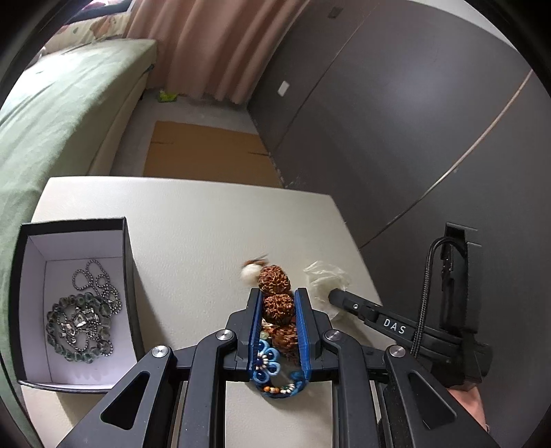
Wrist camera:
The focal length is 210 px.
[request] I need the actual distance from the point at [396, 103] to the open black box at [125, 262], not the on-screen one. Measure in centimetres. Answer in a sentence.
[reply] The distance of the point at [396, 103] from the open black box at [125, 262] is about 76.8 cm.
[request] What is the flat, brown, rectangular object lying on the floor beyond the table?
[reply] A piece of cardboard.
[request] distance from camera to the point at [396, 103]? Measure in centimetres. Answer in a sentence.
[reply] The estimated depth of the point at [396, 103] from the camera is 49.8 cm.
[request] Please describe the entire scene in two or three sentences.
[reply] A black gripper reaches over a pale tabletop, where brown, rough-textured beads and blue ornamental pieces lie near its fingers. To the left is an open box with a dark exterior and a light interior, containing a silvery chain and other jewelry. In the background are a bed with a pale green cover, a pinkish curtain, a flat piece of cardboard on the floor and a large dark grey surface.
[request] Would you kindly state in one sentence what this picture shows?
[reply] The picture shows a black gripper positioned above beads and ornaments on a pale table, beside an open box of jewelry.
[request] How much distance separates the camera from the spot at [282, 91]? Measure in centimetres. Answer in a sentence.
[reply] From the viewpoint of this photo, the spot at [282, 91] is 101.6 cm away.
